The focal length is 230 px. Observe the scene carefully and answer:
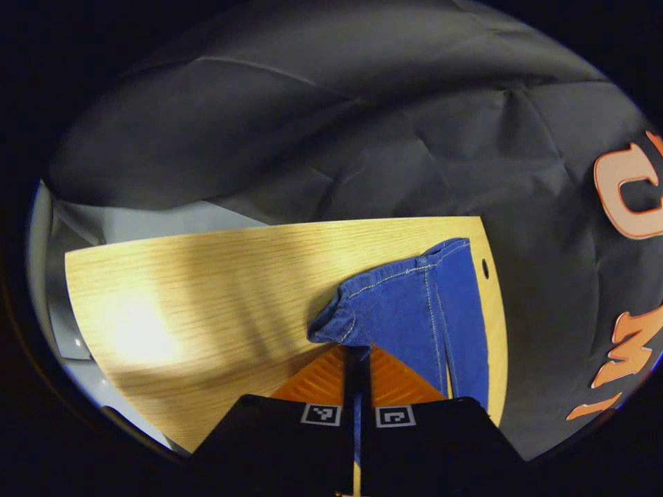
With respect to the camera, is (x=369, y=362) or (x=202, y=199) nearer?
(x=369, y=362)

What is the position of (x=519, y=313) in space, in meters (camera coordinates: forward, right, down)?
(0.526, 0.624, 0.254)

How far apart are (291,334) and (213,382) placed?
6.5cm

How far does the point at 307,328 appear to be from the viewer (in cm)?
14.3

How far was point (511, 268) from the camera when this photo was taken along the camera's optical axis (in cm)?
55.6

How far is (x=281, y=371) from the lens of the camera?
119 millimetres

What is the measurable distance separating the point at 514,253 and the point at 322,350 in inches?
28.26

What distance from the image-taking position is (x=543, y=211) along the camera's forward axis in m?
0.431

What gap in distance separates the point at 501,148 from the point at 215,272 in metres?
0.766

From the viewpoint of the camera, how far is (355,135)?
0.560m

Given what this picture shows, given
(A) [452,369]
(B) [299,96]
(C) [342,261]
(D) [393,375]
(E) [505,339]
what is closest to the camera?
(D) [393,375]

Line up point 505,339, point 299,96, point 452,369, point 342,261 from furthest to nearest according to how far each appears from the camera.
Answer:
point 505,339 → point 299,96 → point 452,369 → point 342,261

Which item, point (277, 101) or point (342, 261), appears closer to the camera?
point (342, 261)

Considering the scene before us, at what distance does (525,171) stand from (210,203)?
1.159 meters

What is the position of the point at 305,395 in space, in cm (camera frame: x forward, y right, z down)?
(7.7, -1.4, 7.2)

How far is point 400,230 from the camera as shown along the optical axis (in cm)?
25.4

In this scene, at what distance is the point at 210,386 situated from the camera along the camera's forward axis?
90 millimetres

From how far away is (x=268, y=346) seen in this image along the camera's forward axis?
123 mm

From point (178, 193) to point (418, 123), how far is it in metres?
0.771

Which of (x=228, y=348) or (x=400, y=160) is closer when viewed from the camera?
(x=228, y=348)

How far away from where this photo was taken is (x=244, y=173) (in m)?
0.613

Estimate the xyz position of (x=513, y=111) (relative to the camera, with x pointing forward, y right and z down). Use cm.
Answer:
(35.3, 50.1, -47.1)

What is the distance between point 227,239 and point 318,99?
1.305 feet
